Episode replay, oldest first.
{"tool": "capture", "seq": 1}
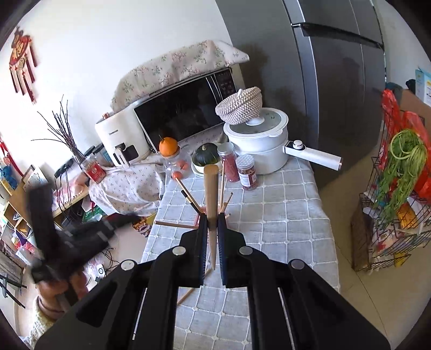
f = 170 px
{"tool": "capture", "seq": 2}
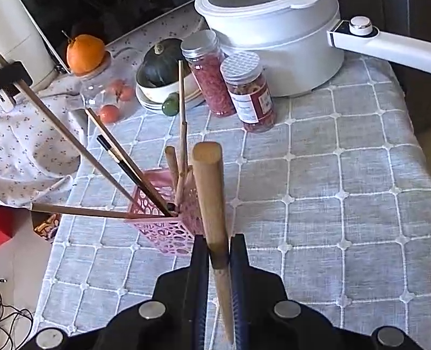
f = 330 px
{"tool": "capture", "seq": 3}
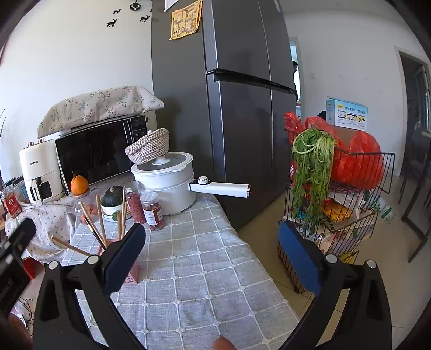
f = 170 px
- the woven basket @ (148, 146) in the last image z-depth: 0.520 m.
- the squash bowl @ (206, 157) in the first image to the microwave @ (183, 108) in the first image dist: 0.246 m.
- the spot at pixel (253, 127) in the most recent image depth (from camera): 0.758 m.
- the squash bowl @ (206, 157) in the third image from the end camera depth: 0.653 m.
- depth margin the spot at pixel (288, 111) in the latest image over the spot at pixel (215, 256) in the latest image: 0.605 m.
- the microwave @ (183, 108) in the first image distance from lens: 0.669 m.
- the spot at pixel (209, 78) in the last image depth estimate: 0.577 m.
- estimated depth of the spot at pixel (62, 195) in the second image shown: 0.883 m.
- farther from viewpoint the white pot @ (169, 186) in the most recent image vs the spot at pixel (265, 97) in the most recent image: The spot at pixel (265, 97) in the most recent image.
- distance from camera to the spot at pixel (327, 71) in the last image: 1.678 m.
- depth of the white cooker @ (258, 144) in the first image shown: 0.506 m.
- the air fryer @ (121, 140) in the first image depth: 0.716 m.
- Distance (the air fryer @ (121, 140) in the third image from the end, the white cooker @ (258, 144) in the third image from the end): 0.634 m.
